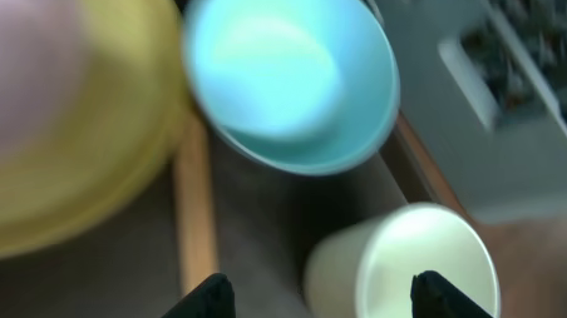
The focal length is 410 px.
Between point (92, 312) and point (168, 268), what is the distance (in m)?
0.039

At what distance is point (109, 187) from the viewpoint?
0.687ft

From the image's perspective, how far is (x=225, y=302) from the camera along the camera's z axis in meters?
0.096

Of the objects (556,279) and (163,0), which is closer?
(163,0)

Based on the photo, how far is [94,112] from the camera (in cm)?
22.4

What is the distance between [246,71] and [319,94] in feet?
0.159

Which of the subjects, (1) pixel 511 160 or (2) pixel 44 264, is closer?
(2) pixel 44 264

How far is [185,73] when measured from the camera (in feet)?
0.719

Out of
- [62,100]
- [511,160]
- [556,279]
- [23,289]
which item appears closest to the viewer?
[23,289]

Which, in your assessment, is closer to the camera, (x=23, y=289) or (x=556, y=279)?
(x=23, y=289)

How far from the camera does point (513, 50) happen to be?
0.201 meters

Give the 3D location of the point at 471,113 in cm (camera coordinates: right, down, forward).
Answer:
(11.8, -2.9, 24.5)

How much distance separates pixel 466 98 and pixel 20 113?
9.65 inches

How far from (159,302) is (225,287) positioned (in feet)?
0.448

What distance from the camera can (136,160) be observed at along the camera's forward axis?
8.40 inches

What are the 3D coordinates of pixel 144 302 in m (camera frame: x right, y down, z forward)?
(-0.069, 0.073, 0.214)

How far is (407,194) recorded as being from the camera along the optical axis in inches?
10.92

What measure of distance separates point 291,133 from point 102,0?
0.128 metres

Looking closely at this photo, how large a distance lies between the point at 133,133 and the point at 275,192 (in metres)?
0.085

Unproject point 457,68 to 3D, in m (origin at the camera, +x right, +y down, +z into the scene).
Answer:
(0.106, -0.056, 0.239)

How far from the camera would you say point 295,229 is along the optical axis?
0.809ft

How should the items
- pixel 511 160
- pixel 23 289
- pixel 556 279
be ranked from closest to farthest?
pixel 23 289
pixel 511 160
pixel 556 279

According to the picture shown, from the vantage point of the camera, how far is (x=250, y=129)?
0.807 ft
